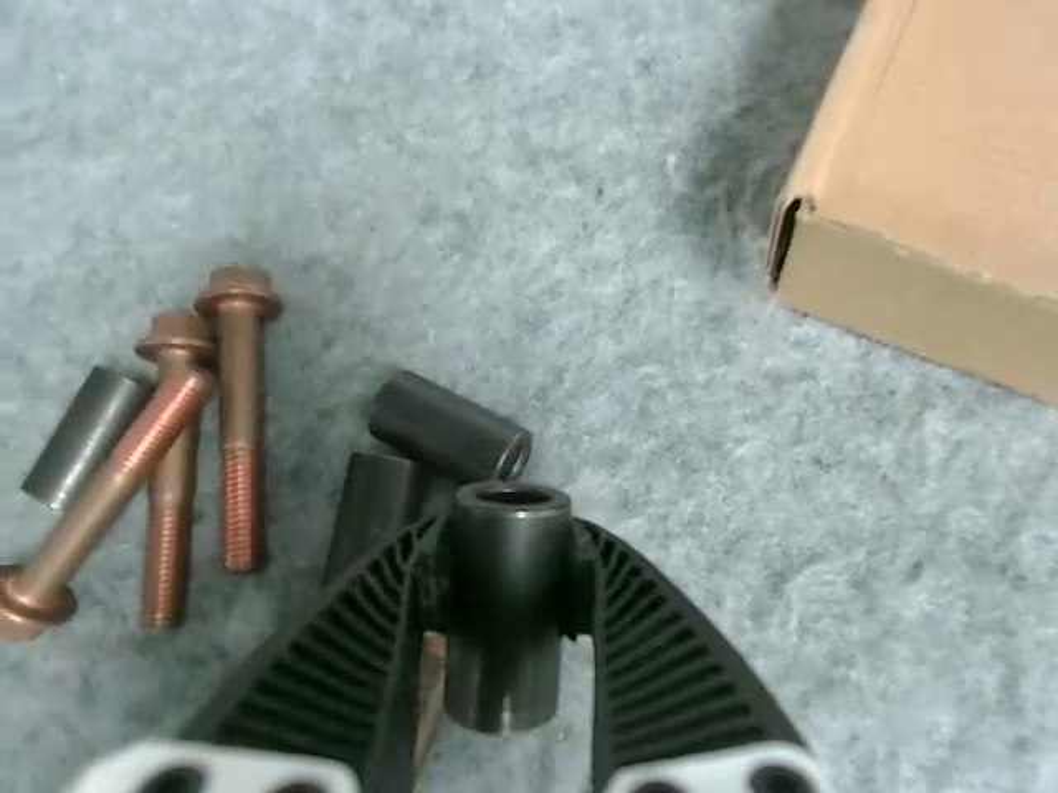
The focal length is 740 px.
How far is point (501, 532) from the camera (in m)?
0.11
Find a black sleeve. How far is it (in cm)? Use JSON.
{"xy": [505, 613], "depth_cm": 11.4}
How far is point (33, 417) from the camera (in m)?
0.19
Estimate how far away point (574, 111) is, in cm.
19.6
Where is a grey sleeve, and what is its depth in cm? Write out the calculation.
Position in the image: (83, 436)
Edges: (45, 505), (127, 371)
Size in pixels = sqrt((127 - 45)**2 + (505 - 371)**2) = 157 px
Actual size ~ 3.5 cm
Distance = focal length * actual size / size in pixels = 740 * 3.5 / 157 = 16.5 cm
